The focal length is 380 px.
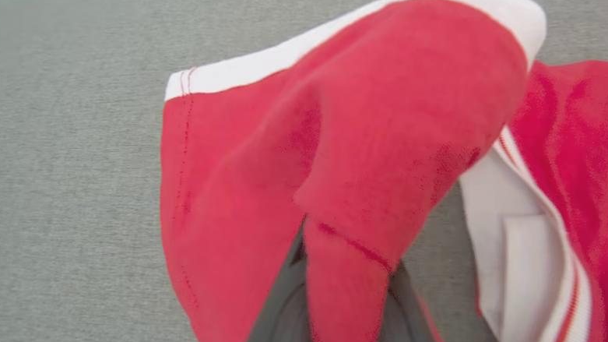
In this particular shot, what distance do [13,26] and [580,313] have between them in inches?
16.69

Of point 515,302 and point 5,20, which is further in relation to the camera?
point 5,20

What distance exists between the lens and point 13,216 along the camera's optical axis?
0.253 metres

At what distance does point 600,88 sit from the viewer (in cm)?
16.6

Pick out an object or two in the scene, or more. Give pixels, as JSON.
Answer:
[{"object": "garment", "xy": [396, 121]}]

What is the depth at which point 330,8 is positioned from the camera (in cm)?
24.1

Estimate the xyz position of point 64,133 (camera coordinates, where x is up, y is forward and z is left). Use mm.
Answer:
(24, 262, 153)

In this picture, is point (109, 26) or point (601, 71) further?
point (109, 26)

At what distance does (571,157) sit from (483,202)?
44 mm

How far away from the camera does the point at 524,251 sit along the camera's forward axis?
14.8 cm

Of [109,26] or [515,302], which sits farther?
[109,26]

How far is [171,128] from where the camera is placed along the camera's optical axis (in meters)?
0.204

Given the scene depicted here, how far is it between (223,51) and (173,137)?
0.078 meters

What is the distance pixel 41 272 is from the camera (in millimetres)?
236

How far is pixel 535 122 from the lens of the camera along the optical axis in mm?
164

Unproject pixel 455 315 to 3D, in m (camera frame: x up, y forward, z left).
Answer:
(-0.066, 0.171, -0.069)

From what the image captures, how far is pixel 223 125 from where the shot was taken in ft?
0.639

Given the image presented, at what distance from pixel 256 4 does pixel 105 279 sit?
190 mm
